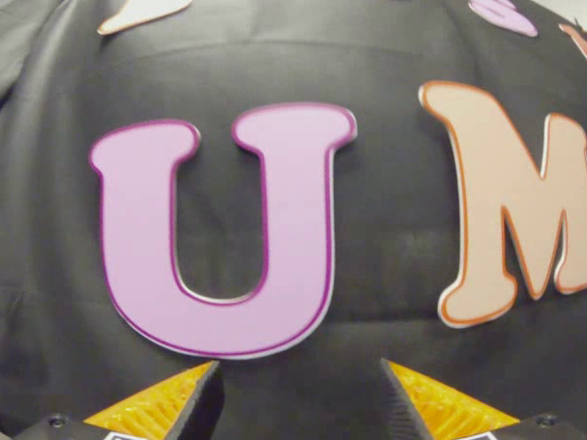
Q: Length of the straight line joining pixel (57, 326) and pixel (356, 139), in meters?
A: The distance is about 0.471 meters.
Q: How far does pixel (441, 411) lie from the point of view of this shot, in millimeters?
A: 83 millimeters.
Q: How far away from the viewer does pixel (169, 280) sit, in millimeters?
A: About 322 millimeters from the camera.
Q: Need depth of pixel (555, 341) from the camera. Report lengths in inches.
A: 11.4 inches.
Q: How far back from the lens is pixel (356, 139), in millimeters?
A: I'd estimate 335 millimeters.
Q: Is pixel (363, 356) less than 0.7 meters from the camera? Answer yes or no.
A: yes
